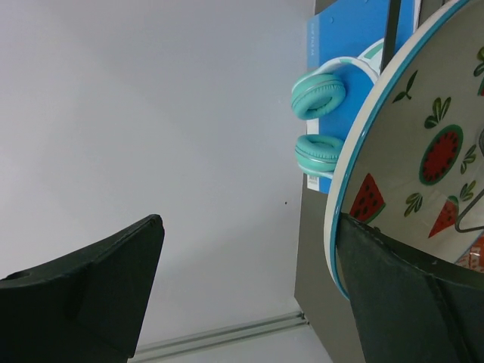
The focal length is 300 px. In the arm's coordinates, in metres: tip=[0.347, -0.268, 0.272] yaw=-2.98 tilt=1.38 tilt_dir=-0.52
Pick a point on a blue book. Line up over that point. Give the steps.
Blue book: pixel (350, 26)
Going straight down, the gripper lands at: (365, 210)
Offset right in the image ≈ -0.281 m
Offset up in the image ≈ 0.185 m
Image right, in the arm's axes = (cos(yaw), sin(yaw)) = (cos(-2.98), sin(-2.98)) = (-0.987, -0.161)
Image up, in the arm's axes = (-sin(yaw), cos(yaw)) = (0.161, -0.987)
Move = offset right × image right + offset up × image up = -0.281 × (-0.987, -0.161) + 0.185 × (0.161, -0.987) = (0.307, -0.137) m
Goal = tip + move = (0.347, -0.268) + (0.307, -0.137) = (0.654, -0.405) m
Length of the move = √(0.307² + (-0.137)²) = 0.336 m
Lined up to begin with (within 0.02 m)? 0.336 ≥ 0.02, so no
